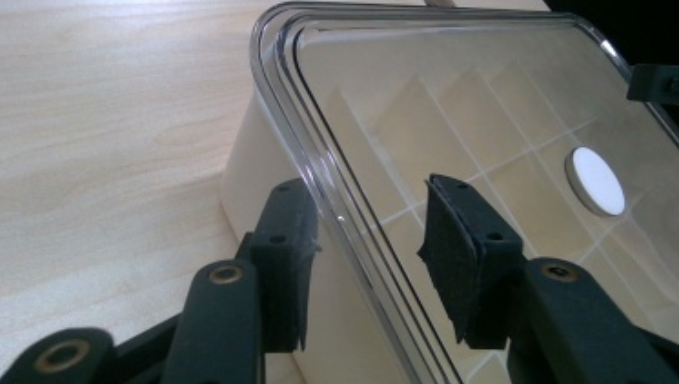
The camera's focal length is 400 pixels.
Report the depth value at the surface at column 286, row 177. Answer in inches.
The camera is 4.5 in from the surface at column 286, row 177.
How far from the camera would you say the surface at column 66, row 192 is (inches)?
5.9 in or so.
Work out how far the surface at column 86, row 290 is from the camera's viewpoint. Answer in inches.
5.5 in or so.
How far from the camera would you say the surface at column 46, row 15 is (inches)?
Roughly 7.0 in.
Tell me the distance from the viewpoint to the surface at column 290, row 275. Answer in inches.
Somewhere near 2.9 in.
